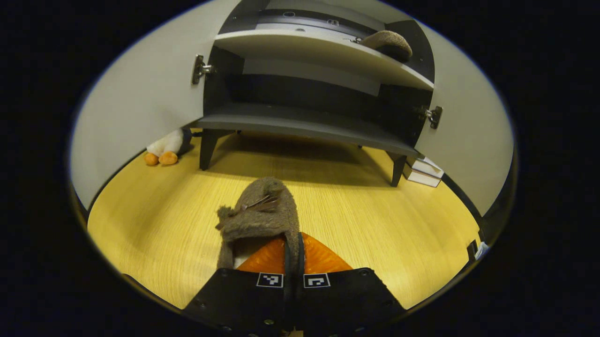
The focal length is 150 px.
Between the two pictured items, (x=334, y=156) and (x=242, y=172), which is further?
(x=334, y=156)

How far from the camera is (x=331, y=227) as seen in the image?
0.668 feet

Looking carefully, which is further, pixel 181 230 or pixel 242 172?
pixel 242 172

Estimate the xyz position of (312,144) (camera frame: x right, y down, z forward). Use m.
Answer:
(0.043, -0.088, 0.442)

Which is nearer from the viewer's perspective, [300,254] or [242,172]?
[300,254]

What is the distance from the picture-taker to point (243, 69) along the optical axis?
0.334 m

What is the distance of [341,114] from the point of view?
1.422ft

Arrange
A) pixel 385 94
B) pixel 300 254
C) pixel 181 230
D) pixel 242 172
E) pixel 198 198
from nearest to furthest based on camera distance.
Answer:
pixel 300 254, pixel 181 230, pixel 198 198, pixel 242 172, pixel 385 94

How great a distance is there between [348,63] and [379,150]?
386mm

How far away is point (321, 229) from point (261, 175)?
6.27 inches

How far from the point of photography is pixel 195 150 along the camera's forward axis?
0.326 m

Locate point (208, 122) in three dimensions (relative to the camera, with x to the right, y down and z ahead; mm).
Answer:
(-137, -82, 188)

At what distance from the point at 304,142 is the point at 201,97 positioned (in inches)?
12.68

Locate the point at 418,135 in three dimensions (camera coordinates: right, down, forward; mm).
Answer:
(268, -89, 246)

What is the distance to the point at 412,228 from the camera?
0.206 m

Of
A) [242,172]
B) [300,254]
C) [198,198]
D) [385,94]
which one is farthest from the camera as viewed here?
[385,94]

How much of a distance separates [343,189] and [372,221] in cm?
9.4

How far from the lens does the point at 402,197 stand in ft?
0.936

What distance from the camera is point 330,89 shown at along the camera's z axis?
395mm

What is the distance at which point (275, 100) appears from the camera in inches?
16.11

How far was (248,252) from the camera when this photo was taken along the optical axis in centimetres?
14.3

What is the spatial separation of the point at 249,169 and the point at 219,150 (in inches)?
4.90

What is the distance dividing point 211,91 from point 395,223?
17.50 inches
